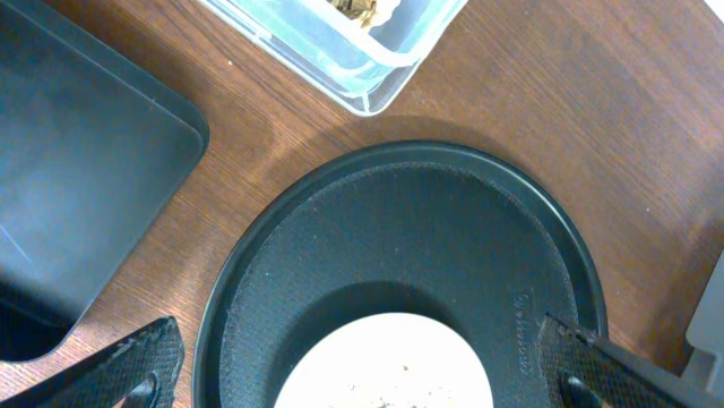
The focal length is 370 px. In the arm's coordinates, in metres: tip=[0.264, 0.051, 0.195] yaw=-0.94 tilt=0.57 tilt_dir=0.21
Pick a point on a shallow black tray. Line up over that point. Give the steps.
Shallow black tray: at (415, 230)
Where the gripper would land: (295, 261)
Offset right in the picture ≈ 0.101 m
Offset up in the picture ≈ 0.025 m
Picture right, in the arm's axes = (cos(yaw), sin(yaw)) = (cos(-0.94), sin(-0.94)) = (0.590, -0.808)
Picture up, in the arm's axes = (-sin(yaw), cos(yaw)) = (0.808, 0.590)
Move = offset right × picture right + offset up × picture up = 0.101 × (0.590, -0.808) + 0.025 × (0.808, 0.590) = (0.080, -0.067) m
Target = tip + move = (0.264, 0.051) + (0.080, -0.067) = (0.344, -0.016) m
Length of the move = √(0.080² + (-0.067)²) = 0.104 m
Lined up to begin with (within 0.02 m)? 0.104 ≥ 0.02, so no
